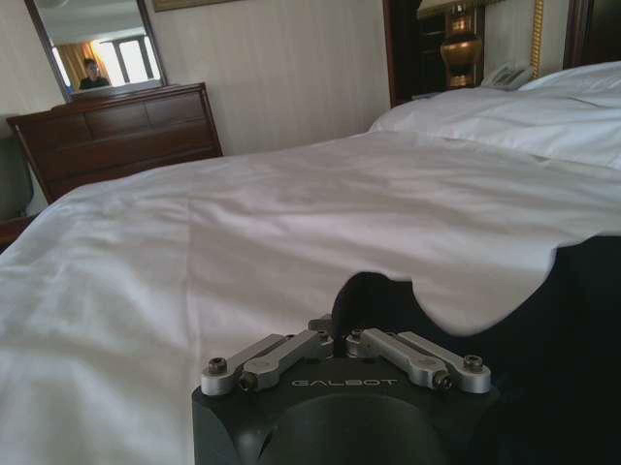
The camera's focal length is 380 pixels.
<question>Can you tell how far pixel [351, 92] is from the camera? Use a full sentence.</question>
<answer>The range from the camera to pixel [351, 92] is 328 centimeters.</answer>
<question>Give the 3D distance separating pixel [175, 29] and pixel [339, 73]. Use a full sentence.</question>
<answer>The 3D distance between pixel [175, 29] and pixel [339, 73] comes to 130 centimeters.</answer>
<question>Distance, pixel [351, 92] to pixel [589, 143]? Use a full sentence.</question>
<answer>The segment joining pixel [351, 92] and pixel [589, 143] has a length of 282 centimeters.</answer>
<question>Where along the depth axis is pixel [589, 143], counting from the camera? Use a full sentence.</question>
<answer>From the lens, pixel [589, 143] is about 68 centimeters away.</answer>
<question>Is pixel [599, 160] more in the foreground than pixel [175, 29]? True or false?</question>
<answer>true</answer>
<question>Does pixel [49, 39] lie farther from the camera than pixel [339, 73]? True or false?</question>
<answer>false</answer>
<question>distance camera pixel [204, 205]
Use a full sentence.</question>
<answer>Measured from the camera, pixel [204, 205] is 76 centimeters away.</answer>
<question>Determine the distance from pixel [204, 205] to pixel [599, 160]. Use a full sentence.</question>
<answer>The Euclidean distance from pixel [204, 205] to pixel [599, 160] measures 72 centimeters.</answer>
